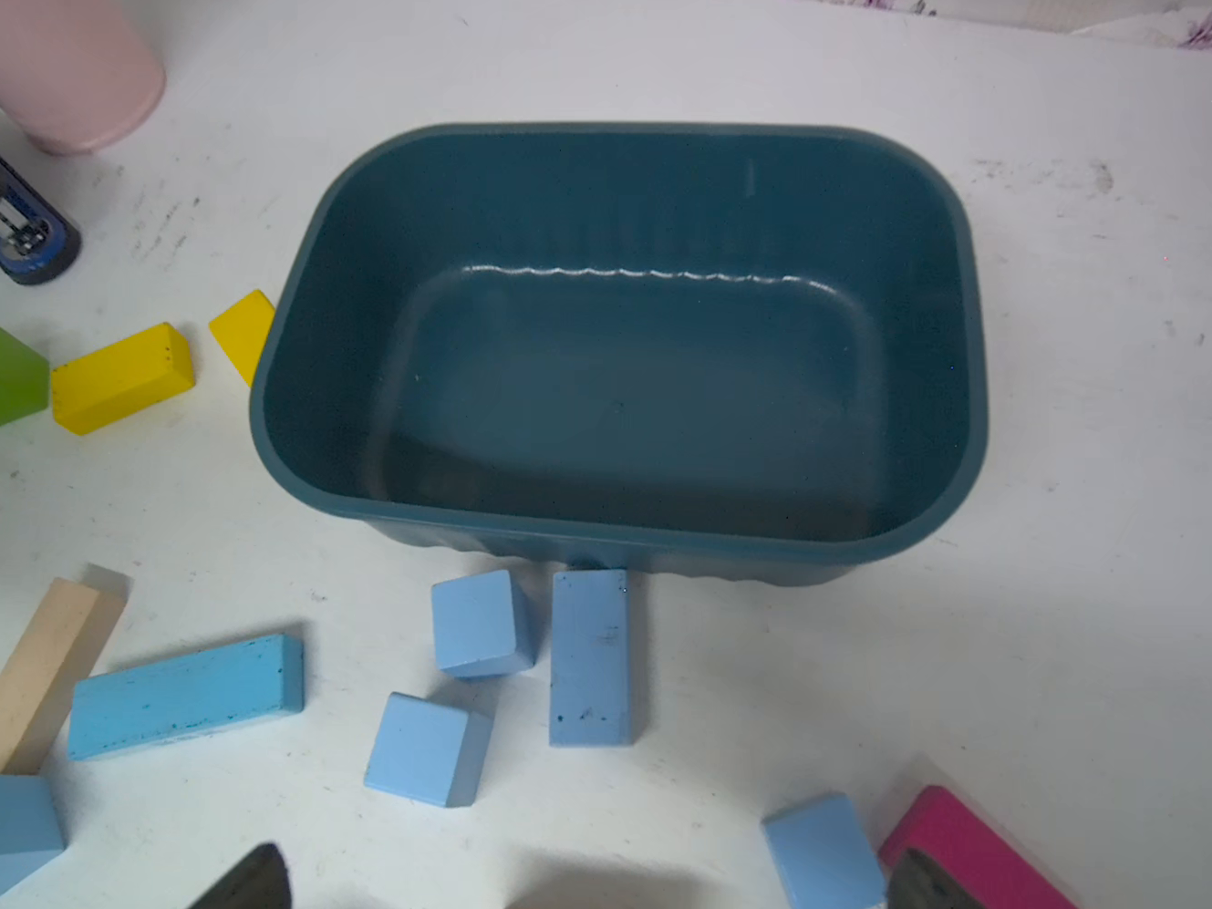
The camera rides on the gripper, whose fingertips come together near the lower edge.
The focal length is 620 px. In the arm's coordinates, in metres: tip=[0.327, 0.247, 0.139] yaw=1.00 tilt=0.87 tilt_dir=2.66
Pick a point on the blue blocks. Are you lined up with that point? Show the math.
Blue blocks: pixel (481, 623)
Going straight down, the gripper lands at: (634, 847)
Offset right in the picture: about -0.052 m
Offset up in the picture: about 0.069 m
Picture right, in the arm's axes = (cos(yaw), sin(yaw)) = (cos(1.00), sin(1.00)) = (0.540, 0.841)
Picture up, in the arm's axes = (-sin(yaw), cos(yaw)) = (-0.841, 0.540)
Move = offset right * picture right + offset up * picture up = -0.052 * (0.540, 0.841) + 0.069 * (-0.841, 0.540) = (-0.086, -0.006) m
New position = tip + move = (0.327, 0.247) + (-0.086, -0.006) = (0.241, 0.241) m
Length of the move = sqrt((-0.086)^2 + (-0.006)^2) = 0.086 m
Lined up (within 0.02 m)? 0.086 >= 0.02, so no
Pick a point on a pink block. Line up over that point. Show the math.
Pink block: pixel (993, 872)
Going straight down, the gripper lands at: (634, 847)
Offset right in the picture: about 0.111 m
Offset up in the picture: about -0.005 m
Picture right, in the arm's axes = (cos(yaw), sin(yaw)) = (cos(1.00), sin(1.00)) = (0.540, 0.841)
Picture up, in the arm's axes = (-sin(yaw), cos(yaw)) = (-0.841, 0.540)
Move = offset right * picture right + offset up * picture up = 0.111 * (0.540, 0.841) + (-0.005) * (-0.841, 0.540) = (0.064, 0.091) m
New position = tip + move = (0.327, 0.247) + (0.064, 0.091) = (0.391, 0.338) m
Length of the move = sqrt(0.064^2 + 0.091^2) = 0.111 m
Lined up already (within 0.02 m)? 0.111 >= 0.02, so no
